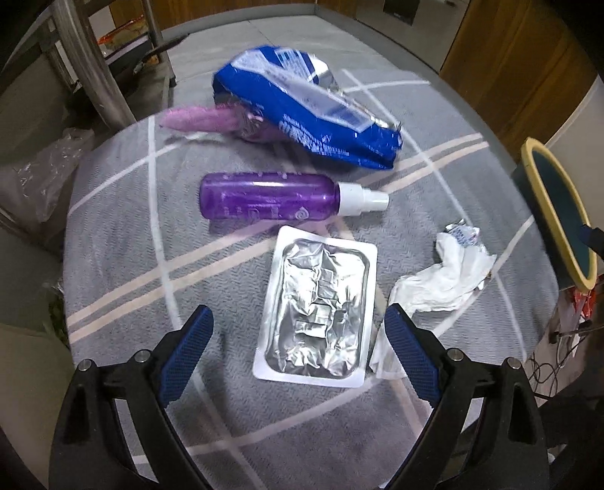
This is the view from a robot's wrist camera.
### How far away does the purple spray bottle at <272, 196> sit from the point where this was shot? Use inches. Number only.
5.4

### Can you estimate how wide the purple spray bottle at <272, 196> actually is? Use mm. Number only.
30

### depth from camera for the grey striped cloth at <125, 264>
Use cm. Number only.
14.2

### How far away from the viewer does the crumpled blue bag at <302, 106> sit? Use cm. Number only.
14.5

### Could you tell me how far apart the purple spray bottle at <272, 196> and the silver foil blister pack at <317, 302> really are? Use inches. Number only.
2.7

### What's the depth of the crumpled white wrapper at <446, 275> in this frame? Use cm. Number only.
13.4

